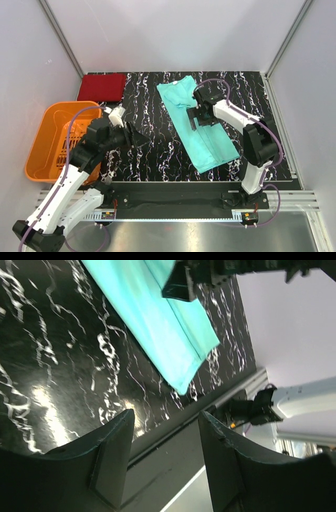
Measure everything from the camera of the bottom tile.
1. Is it more than 20 cm from the camera to the shirt at x=152, y=318? (Y/N)
Y.
2. What's the range from the camera to the spot at pixel x=25, y=386?
27.7 cm.
3. How far back from the lens is the spot at pixel x=83, y=343?
33.3 cm.
4. What is the distance between the camera and the spot at pixel x=9, y=444?
26.3 cm.
